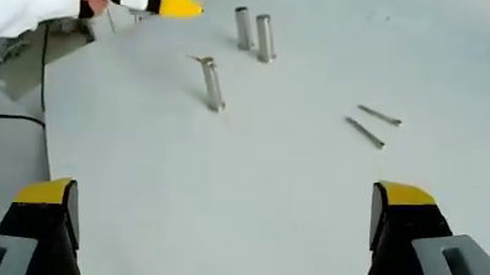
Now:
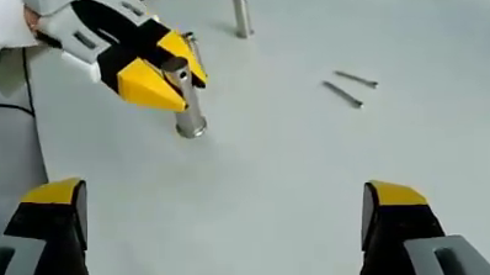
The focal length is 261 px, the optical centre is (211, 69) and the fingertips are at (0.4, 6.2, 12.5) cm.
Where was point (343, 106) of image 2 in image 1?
[364, 145]
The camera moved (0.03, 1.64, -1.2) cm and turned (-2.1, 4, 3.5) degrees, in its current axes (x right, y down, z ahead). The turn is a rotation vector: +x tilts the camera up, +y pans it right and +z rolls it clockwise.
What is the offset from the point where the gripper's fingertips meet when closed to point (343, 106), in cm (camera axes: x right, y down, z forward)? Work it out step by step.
In image 1: (364, 145)
Lens distortion: too large to triangulate
Depth by eye ≈ 22.8 cm
Right of the camera ≈ 12.8 cm
Down from the camera ≈ 3.6 cm
Offset = (right, down, depth) - fingertips = (12.8, 3.6, 22.8) - (0.4, 6.2, 12.5) = (12.4, -2.6, 10.3) cm
If I closed now, would that point be between the fingertips? no
